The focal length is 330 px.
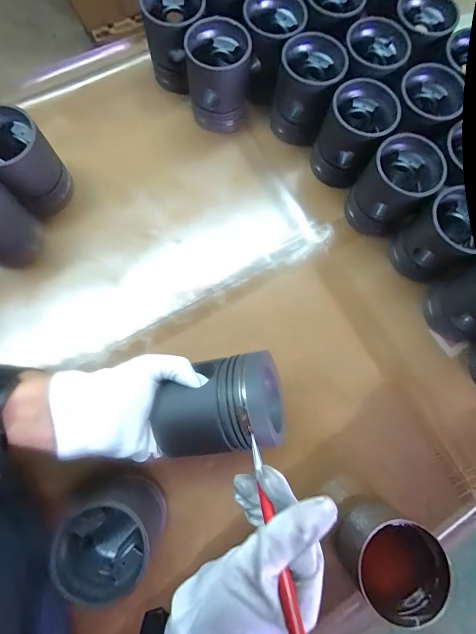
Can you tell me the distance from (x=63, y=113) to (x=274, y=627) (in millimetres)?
695

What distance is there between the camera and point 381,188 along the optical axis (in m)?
0.43

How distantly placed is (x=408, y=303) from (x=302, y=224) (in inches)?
8.08

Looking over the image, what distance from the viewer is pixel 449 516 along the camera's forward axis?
16.60 inches

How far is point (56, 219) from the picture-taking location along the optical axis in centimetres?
50.7

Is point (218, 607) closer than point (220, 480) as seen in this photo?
Yes

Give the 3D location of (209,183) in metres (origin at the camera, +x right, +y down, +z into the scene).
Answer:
(-0.046, -0.218, 0.530)

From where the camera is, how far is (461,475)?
1.433 ft

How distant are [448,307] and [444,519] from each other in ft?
0.91

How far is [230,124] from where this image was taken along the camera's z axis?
1.724ft

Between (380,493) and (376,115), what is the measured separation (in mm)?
528

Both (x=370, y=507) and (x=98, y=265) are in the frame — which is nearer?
(x=370, y=507)

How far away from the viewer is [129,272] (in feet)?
1.62

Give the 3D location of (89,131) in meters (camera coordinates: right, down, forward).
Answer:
(-0.247, -0.310, 0.545)

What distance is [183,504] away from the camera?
1.360 feet

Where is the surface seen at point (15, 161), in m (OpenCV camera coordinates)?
(-0.275, -0.192, 0.403)

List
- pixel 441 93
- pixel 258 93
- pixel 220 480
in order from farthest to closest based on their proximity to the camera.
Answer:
1. pixel 258 93
2. pixel 441 93
3. pixel 220 480

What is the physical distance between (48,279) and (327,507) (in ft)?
1.54

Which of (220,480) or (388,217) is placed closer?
(220,480)

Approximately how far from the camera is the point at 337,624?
396mm

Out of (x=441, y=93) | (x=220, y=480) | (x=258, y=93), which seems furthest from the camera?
(x=258, y=93)

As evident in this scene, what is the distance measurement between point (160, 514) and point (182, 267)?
0.34m

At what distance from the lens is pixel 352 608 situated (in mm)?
400
